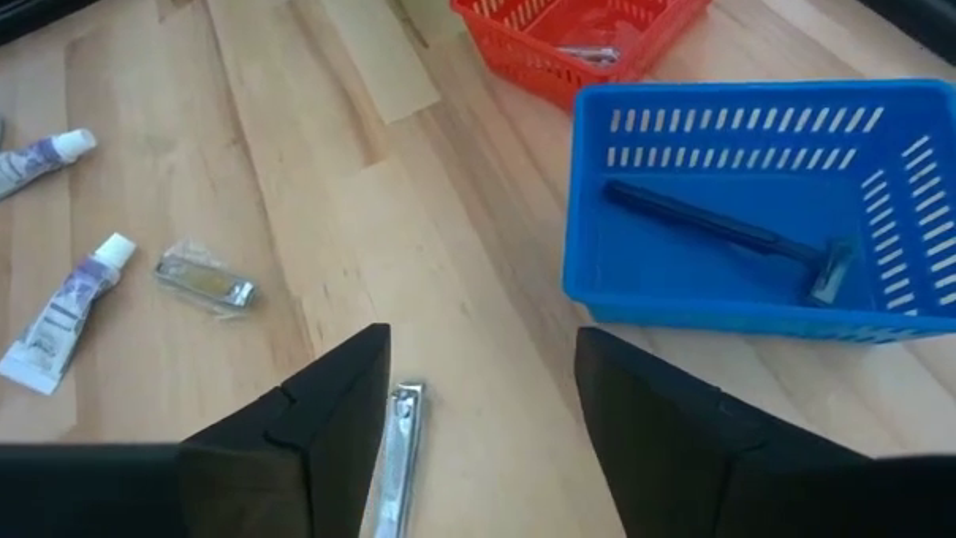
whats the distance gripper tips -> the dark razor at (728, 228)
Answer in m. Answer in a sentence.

Measured at the fingertips, my distance to the dark razor at (728, 228) is 0.190 m.

